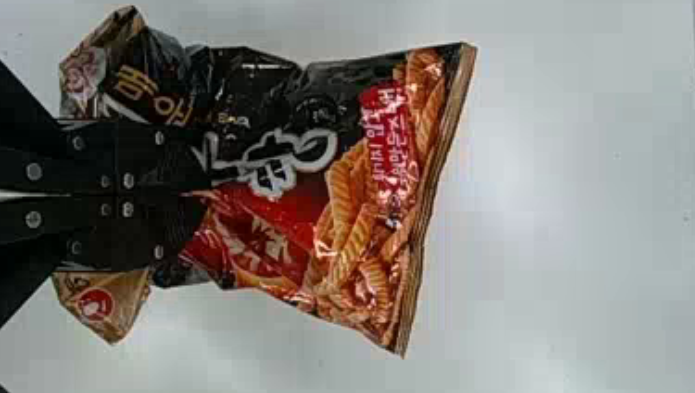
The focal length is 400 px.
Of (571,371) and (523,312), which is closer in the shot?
(523,312)

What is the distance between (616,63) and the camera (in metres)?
0.350

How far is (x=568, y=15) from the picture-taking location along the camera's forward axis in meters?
0.317

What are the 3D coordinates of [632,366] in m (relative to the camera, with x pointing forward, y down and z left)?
(0.479, 0.199, -0.334)

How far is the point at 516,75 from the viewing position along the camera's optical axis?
12.28 inches

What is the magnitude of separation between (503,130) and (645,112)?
16.7cm

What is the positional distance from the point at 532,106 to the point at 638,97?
125 mm

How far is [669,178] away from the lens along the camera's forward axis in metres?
0.418

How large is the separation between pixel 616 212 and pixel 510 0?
0.236 metres

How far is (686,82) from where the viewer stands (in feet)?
1.285

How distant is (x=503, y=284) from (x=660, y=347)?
288 millimetres

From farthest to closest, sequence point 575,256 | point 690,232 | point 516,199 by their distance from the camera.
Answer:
point 690,232 → point 575,256 → point 516,199

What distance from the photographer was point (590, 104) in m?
0.350

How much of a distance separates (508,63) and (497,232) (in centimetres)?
13.7

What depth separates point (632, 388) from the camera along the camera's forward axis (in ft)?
1.616

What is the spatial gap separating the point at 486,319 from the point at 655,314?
9.84 inches

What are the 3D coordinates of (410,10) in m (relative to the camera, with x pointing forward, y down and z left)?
(0.273, -0.127, -0.042)

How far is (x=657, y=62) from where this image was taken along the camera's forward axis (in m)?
0.368

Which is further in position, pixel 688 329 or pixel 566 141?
pixel 688 329

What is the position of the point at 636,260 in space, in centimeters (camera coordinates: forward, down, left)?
(43.0, 6.7, -30.3)

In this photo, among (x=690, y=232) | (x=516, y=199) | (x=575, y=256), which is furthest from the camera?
(x=690, y=232)

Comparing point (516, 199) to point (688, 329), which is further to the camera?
point (688, 329)

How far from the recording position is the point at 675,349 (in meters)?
0.506
